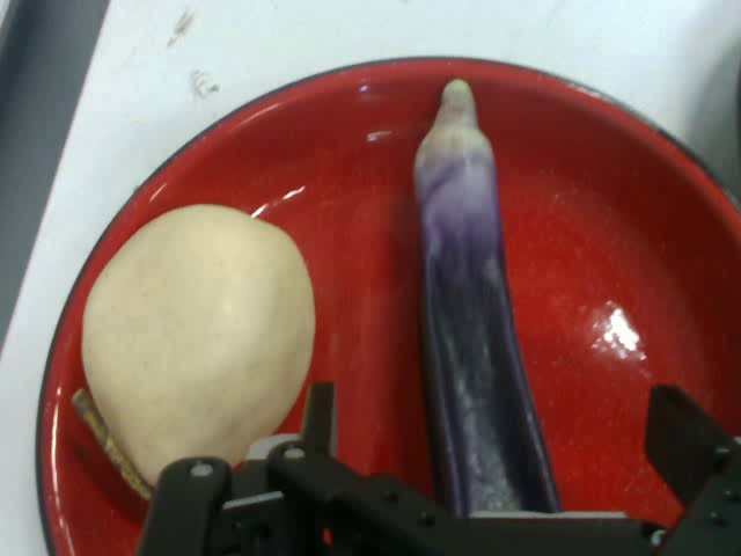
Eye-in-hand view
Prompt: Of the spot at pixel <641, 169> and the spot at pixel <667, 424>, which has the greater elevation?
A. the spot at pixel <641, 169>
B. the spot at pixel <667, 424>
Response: B

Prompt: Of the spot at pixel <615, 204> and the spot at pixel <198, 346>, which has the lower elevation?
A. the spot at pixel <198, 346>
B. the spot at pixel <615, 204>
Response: B

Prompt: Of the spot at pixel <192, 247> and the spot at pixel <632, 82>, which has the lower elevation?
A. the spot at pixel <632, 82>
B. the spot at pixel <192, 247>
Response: A

